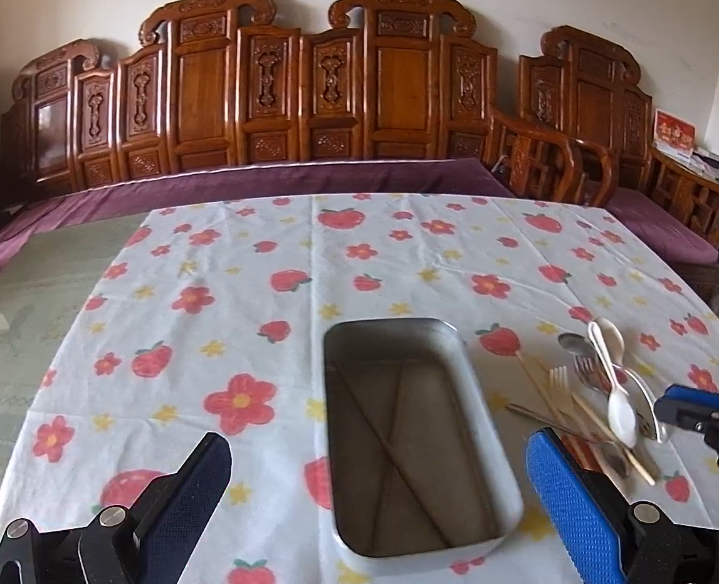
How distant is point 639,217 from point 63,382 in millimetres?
1485

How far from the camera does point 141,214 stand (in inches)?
27.22

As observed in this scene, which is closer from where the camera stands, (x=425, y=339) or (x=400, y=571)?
(x=400, y=571)

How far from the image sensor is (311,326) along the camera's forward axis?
1.393ft

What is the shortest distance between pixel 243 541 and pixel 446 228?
54.2 cm

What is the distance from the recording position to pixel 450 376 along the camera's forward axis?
35.7 centimetres

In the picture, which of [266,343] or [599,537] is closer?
[599,537]

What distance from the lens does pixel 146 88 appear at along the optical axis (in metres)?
1.132

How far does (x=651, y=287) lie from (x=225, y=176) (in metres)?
1.181

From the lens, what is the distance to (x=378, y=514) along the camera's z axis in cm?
25.2

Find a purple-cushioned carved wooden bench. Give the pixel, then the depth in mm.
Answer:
(255, 183), 1101 mm

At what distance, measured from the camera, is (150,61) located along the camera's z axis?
1.090 meters

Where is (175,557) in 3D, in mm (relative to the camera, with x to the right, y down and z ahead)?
(-45, 61, 68)

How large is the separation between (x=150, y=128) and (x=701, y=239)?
205.0 cm

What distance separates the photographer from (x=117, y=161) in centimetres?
121.5

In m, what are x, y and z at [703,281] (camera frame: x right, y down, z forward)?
(1.224, -0.075, 0.974)

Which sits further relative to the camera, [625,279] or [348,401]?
[625,279]

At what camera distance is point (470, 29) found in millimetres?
1129

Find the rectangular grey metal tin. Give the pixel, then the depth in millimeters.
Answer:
[418,433], 312 millimeters

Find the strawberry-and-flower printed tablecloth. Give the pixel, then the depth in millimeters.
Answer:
(204, 339), 403 millimeters
